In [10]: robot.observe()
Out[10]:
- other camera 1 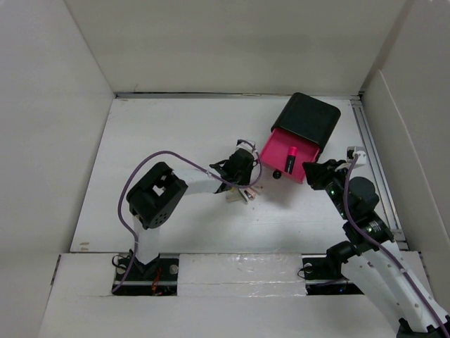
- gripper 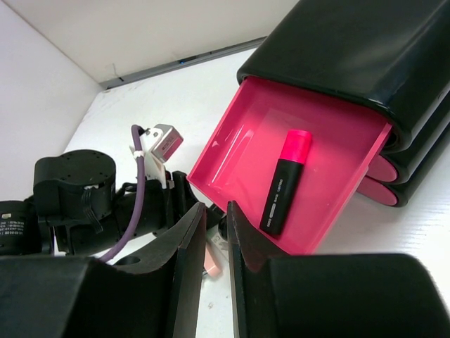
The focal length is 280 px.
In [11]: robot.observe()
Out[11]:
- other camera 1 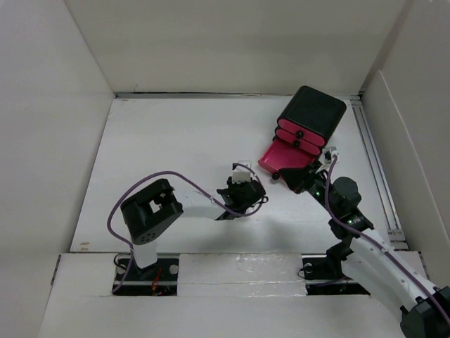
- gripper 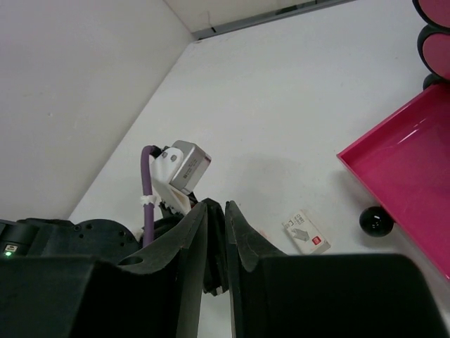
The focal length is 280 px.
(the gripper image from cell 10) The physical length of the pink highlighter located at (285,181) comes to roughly 105 mm.
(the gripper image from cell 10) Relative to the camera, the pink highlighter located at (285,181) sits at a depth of 267 mm.
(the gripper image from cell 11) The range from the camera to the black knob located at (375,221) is 261 mm.
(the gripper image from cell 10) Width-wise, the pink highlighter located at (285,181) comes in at 25 mm.
